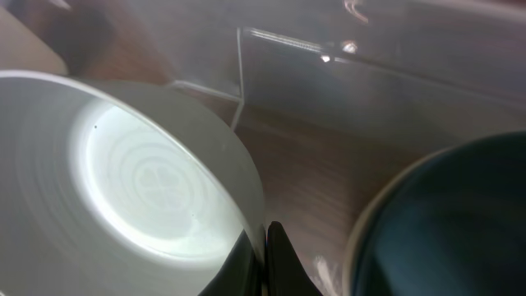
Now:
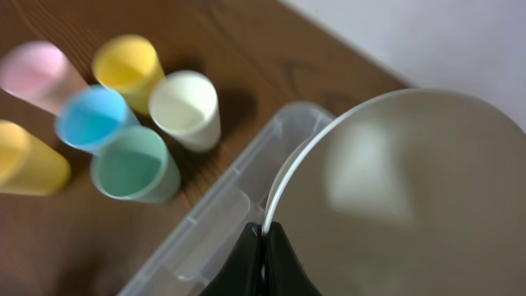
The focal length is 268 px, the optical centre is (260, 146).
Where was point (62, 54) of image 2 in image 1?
out of view
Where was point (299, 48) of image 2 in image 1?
out of view
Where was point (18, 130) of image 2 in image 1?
out of view
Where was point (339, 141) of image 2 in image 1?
moved
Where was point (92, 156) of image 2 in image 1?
out of view
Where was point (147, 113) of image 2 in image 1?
out of view
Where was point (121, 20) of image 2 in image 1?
out of view
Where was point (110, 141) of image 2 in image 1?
out of view
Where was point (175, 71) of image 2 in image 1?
out of view
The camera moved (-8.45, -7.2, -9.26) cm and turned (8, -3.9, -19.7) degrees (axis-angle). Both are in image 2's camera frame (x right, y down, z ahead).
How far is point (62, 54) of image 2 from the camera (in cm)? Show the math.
Match in image 1: out of view, so can't triangulate
Depth ≈ 33.2 cm
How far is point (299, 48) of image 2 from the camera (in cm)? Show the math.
Match in image 1: out of view, so can't triangulate
Depth ≈ 42.5 cm
